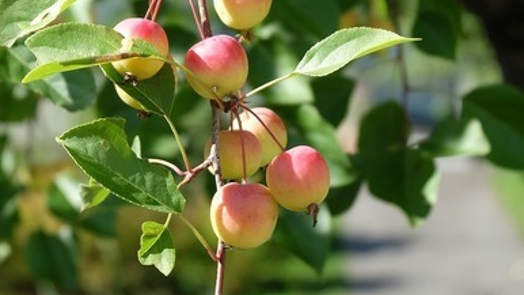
[request] Quick question, how long is the leaf with serrated edge near 121,166? Report lengths in centimeters. Leave out the unit.
[reply] 6.0
[request] How far is the cluster of apples near 215,52 from me, looking through this camera? Report lengths in centimeters. Leave out the unit.
[reply] 69.5
